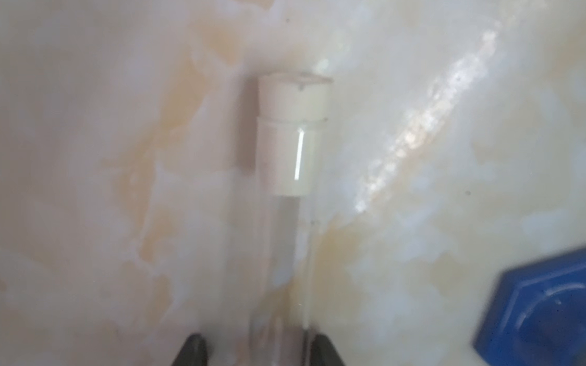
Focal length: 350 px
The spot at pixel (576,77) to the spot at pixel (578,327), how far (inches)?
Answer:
2.2 inches
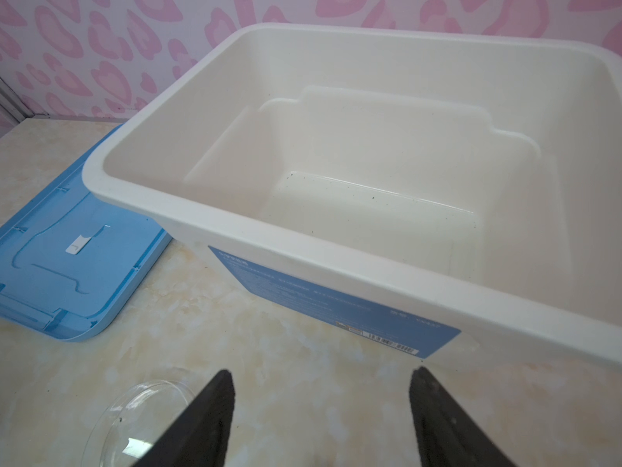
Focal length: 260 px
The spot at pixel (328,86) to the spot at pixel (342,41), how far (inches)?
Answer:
1.7 inches
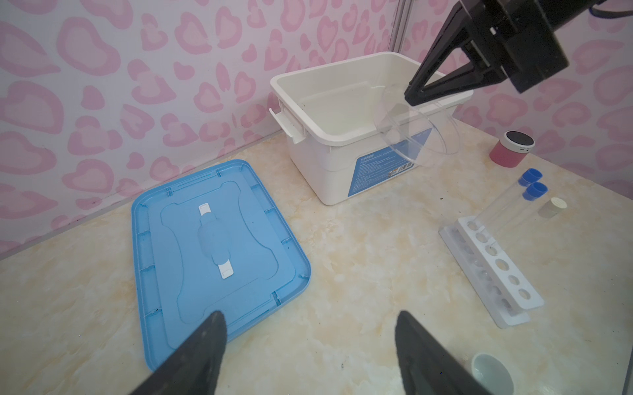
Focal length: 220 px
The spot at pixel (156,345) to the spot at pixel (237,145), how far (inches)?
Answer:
17.3 inches
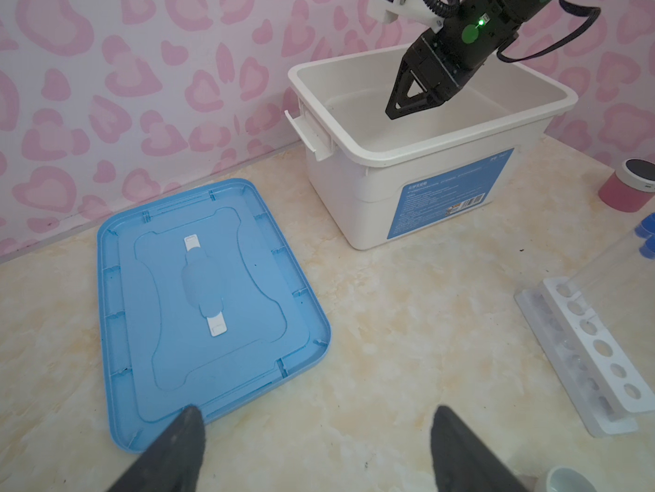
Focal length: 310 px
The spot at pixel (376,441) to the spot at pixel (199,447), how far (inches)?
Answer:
10.8 inches
